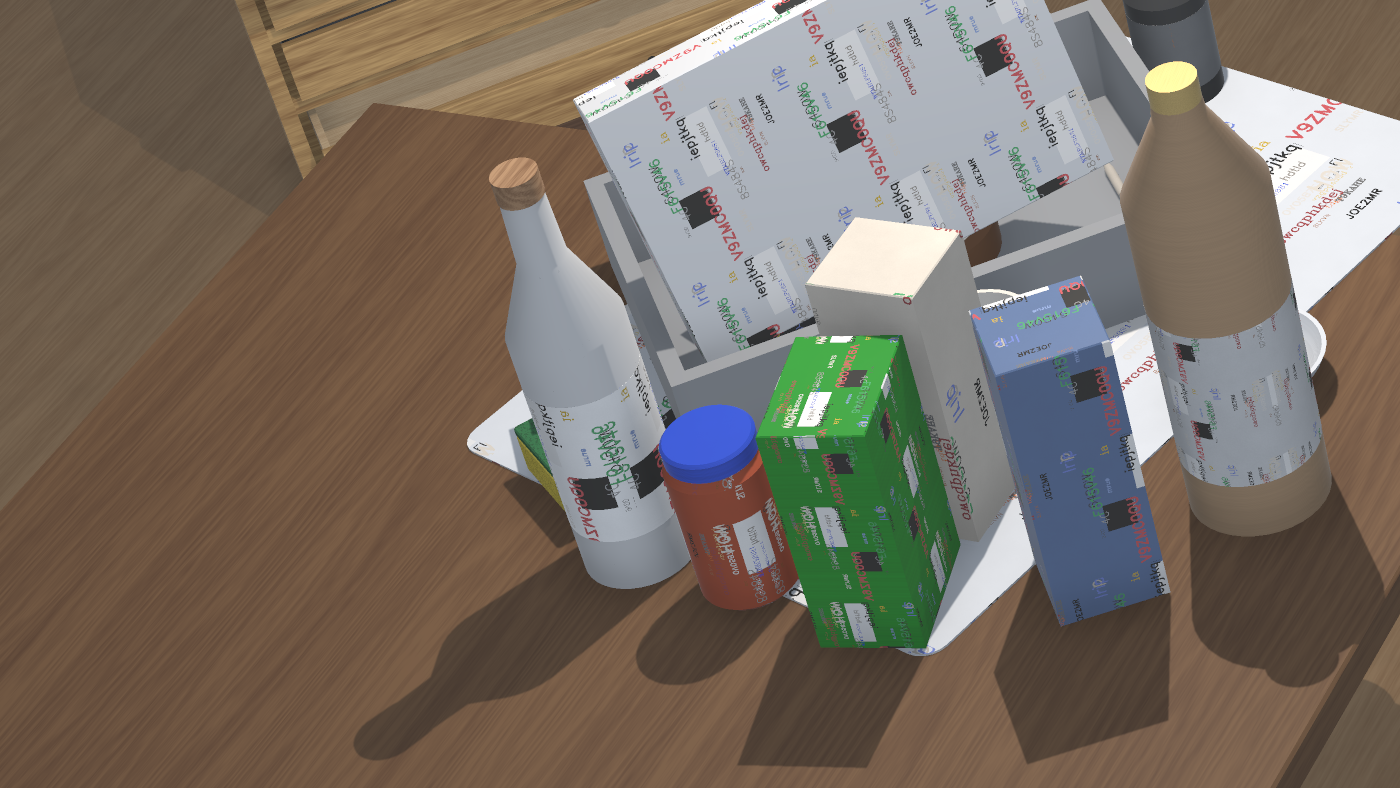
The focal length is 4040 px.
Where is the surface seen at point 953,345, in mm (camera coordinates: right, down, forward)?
(153, -29, 2434)

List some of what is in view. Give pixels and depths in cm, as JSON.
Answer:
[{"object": "box", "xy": [859, 491], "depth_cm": 236.3}, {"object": "bottle", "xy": [586, 394], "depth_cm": 245.2}]

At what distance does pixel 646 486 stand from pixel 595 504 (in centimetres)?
3.4

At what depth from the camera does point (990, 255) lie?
2.709 meters

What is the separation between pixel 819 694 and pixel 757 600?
0.294 ft

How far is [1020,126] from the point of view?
260.2 cm

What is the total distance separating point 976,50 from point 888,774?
49.7 centimetres

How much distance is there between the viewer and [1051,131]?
260.7cm

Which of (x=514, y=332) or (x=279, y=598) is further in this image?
(x=279, y=598)

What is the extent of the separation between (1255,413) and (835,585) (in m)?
0.270

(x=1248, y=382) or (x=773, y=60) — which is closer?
(x=1248, y=382)

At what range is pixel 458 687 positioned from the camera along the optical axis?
8.259 ft

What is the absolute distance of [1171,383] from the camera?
239.5 cm

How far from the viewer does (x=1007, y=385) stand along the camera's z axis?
230.7cm

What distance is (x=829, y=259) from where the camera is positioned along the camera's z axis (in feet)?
7.982

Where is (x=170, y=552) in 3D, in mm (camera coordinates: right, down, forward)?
(-354, 106, 2700)

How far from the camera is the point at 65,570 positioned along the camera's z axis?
2713 mm

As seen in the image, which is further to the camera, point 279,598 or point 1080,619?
point 279,598
